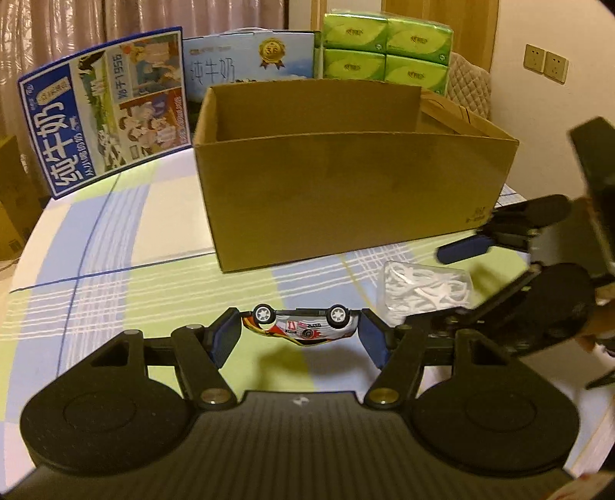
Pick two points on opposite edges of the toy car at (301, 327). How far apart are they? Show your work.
Real size: about 1.9 cm
Edge pixels: (301, 308), (301, 345)
Size in the image = 345 - 308 = 37 px
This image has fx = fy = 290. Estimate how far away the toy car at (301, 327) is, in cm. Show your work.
Distance = focal length * real size / size in the image = 290 * 1.9 / 37 = 14.9 cm
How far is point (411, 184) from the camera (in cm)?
24.0
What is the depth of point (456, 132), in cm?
33.6
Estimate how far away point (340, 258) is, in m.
0.281
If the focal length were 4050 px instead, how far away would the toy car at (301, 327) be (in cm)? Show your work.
Distance = focal length * real size / size in the image = 4050 * 1.9 / 37 = 208.0 cm
